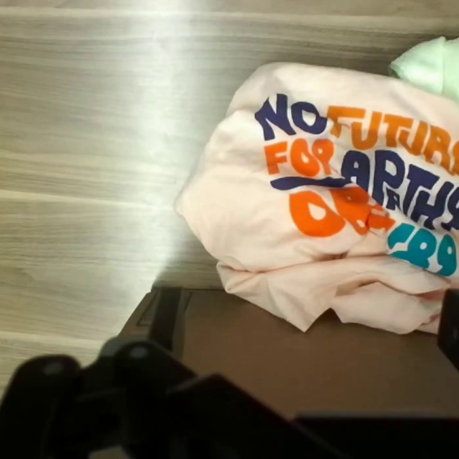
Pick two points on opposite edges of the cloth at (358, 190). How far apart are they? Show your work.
Real size ≈ 21.2 cm
Endpoints: (288, 321), (414, 88)
Size in pixels = √((414 − 288)² + (321 − 88)²) = 265 px
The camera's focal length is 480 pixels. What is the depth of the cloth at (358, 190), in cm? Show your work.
Distance from the camera = focal length × real size ÷ size in pixels = 480 × 21.2 ÷ 265 = 38.4 cm
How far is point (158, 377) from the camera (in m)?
0.105
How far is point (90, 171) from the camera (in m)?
0.474
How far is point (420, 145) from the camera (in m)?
0.374
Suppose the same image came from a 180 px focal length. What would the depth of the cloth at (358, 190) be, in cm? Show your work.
Distance from the camera = focal length × real size ÷ size in pixels = 180 × 21.2 ÷ 265 = 14.4 cm
